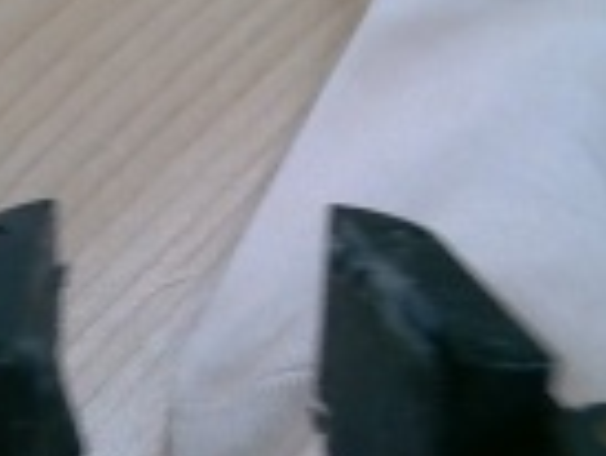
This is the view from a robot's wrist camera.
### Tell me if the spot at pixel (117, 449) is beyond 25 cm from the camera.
no

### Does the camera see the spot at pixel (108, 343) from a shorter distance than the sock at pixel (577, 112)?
yes

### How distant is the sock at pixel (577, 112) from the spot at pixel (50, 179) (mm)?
~90 mm

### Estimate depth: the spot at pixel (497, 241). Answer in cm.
~14.5 cm

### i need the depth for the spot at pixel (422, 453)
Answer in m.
~0.080 m

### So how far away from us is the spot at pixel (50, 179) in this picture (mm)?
~165 mm

